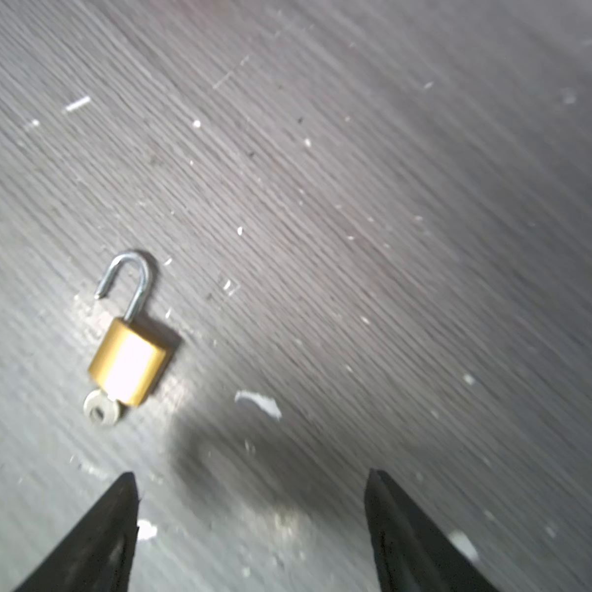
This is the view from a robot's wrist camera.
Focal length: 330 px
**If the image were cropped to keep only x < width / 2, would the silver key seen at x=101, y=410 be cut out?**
No

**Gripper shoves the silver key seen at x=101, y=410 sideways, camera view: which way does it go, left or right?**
Left

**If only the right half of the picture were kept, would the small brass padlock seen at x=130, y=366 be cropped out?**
Yes

